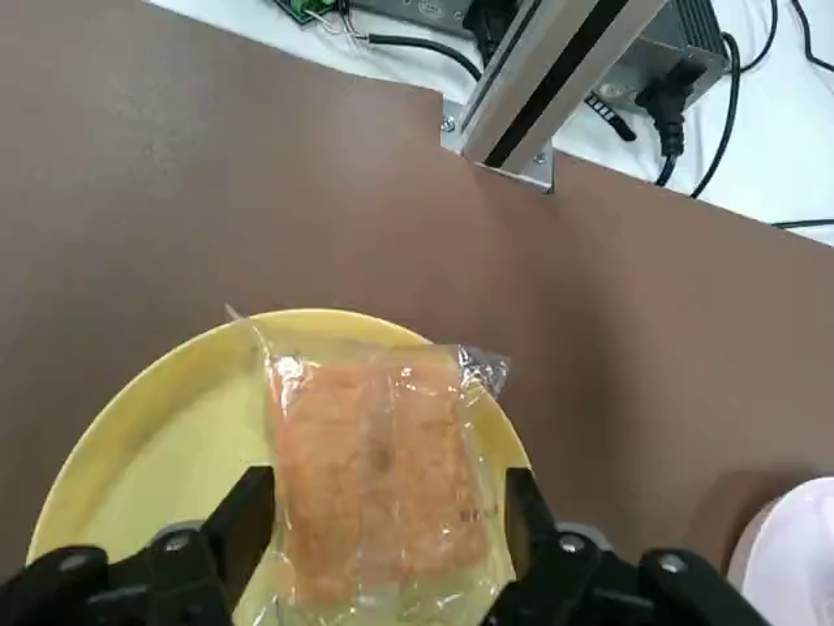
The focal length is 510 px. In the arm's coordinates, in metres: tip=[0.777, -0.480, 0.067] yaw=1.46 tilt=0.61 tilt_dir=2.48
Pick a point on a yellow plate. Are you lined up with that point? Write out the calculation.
Yellow plate: at (143, 445)
Where the gripper would land if lowered vertically: (380, 487)
Error right in the image ≈ -0.080 m
Error up in the image ≈ 0.015 m
Image right, in the arm's axes = (cos(yaw), sin(yaw)) = (cos(1.46), sin(1.46)) = (0.111, 0.994)
Image up, in the arm's axes = (-sin(yaw), cos(yaw)) = (-0.994, 0.111)
Move = error right × image right + error up × image up = -0.080 × (0.111, 0.994) + 0.015 × (-0.994, 0.111) = (-0.024, -0.078) m
Target = tip + move = (0.777, -0.480) + (-0.024, -0.078) = (0.753, -0.558) m
Length of the move = √((-0.024)² + (-0.078)²) = 0.082 m
Lined up (within 0.02 m)? 0.082 ≥ 0.02, so no
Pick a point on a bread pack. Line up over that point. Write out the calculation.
Bread pack: at (378, 445)
Where the gripper would land if lowered vertically: (380, 487)
Error right in the image ≈ -0.002 m
Error up in the image ≈ 0.014 m
Image right, in the arm's axes = (cos(yaw), sin(yaw)) = (cos(1.46), sin(1.46)) = (0.111, 0.994)
Image up, in the arm's axes = (-sin(yaw), cos(yaw)) = (-0.994, 0.111)
Move = error right × image right + error up × image up = -0.002 × (0.111, 0.994) + 0.014 × (-0.994, 0.111) = (-0.014, 0.000) m
Target = tip + move = (0.777, -0.480) + (-0.014, 0.000) = (0.763, -0.480) m
Length of the move = √((-0.014)² + 0.000²) = 0.014 m
Lined up before moving (within 0.02 m)? 0.014 < 0.02, so yes
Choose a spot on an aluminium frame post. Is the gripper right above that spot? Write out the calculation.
Aluminium frame post: at (547, 77)
Where the gripper would land if lowered vertically: (380, 487)
Error right in the image ≈ 0.066 m
Error up in the image ≈ 0.179 m
Image right, in the arm's axes = (cos(yaw), sin(yaw)) = (cos(1.46), sin(1.46)) = (0.111, 0.994)
Image up, in the arm's axes = (-sin(yaw), cos(yaw)) = (-0.994, 0.111)
Move = error right × image right + error up × image up = 0.066 × (0.111, 0.994) + 0.179 × (-0.994, 0.111) = (-0.171, 0.085) m
Target = tip + move = (0.777, -0.480) + (-0.171, 0.085) = (0.606, -0.395) m
Length of the move = √((-0.171)² + 0.085²) = 0.191 m
Lined up (within 0.02 m)? 0.191 ≥ 0.02, so no
